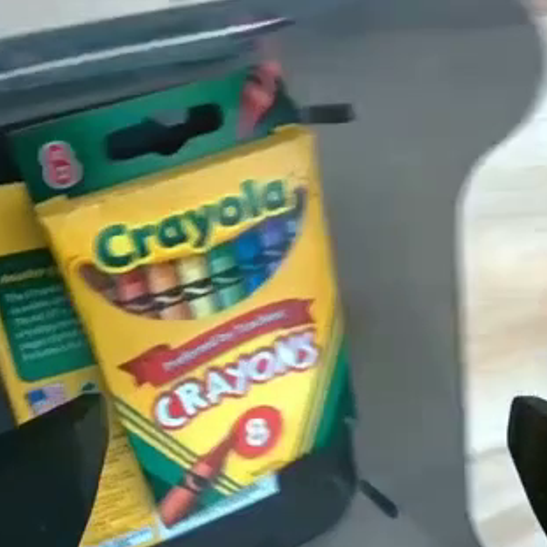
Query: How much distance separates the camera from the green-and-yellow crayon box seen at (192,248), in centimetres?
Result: about 15.1 centimetres
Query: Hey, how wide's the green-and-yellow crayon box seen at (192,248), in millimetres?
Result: about 73 millimetres
